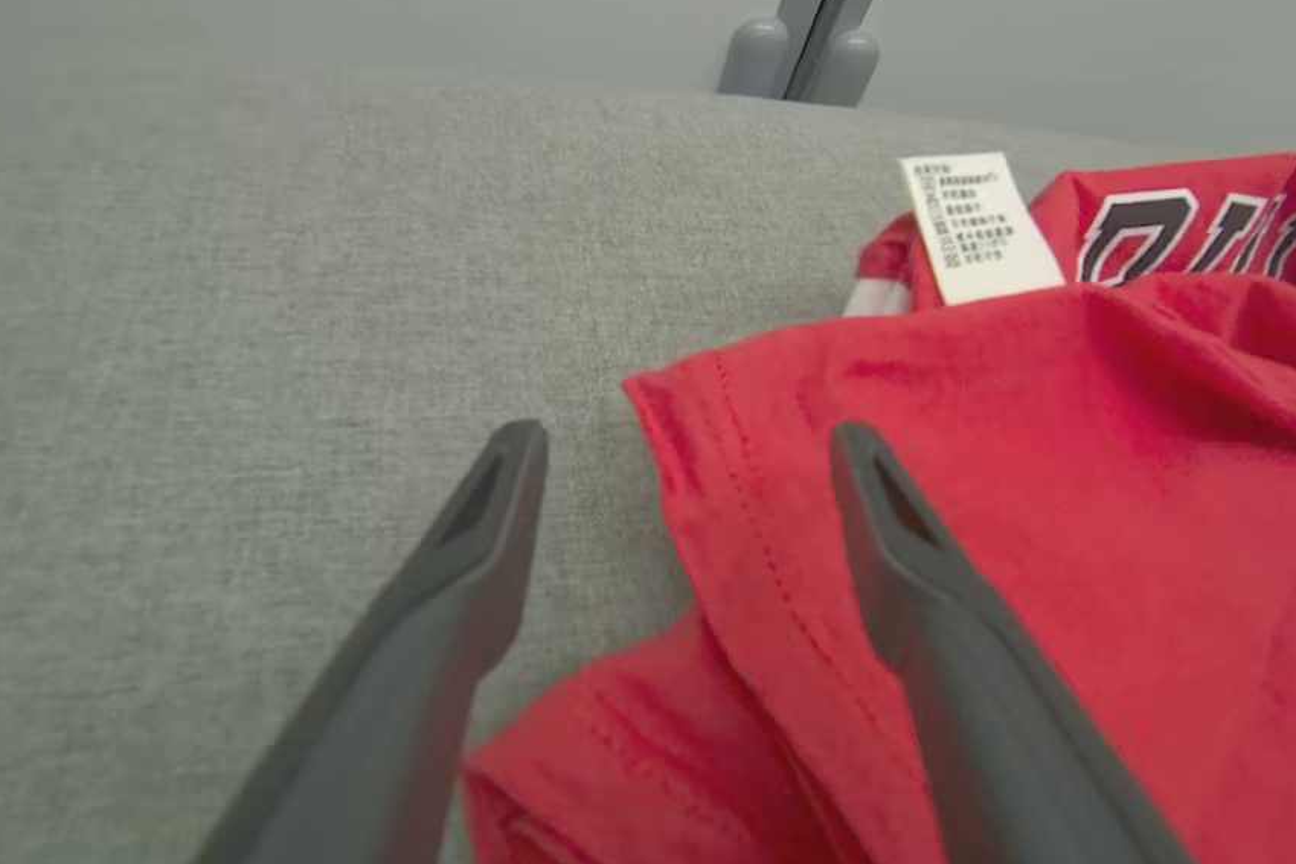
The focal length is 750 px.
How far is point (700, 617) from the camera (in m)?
0.117
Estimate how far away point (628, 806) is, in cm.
10.4
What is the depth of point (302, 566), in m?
0.125
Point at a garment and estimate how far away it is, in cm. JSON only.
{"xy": [1266, 436], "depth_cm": 15.3}
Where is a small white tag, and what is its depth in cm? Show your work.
Pixel: (988, 250)
Opposite edges: (958, 155), (1005, 294)
Size in pixels = √((1005 − 958)² + (294 − 155)²) = 147 px
Physical size ≈ 3.0 cm
Distance from the camera = focal length × physical size ÷ size in pixels = 750 × 3.0 ÷ 147 = 15.3 cm
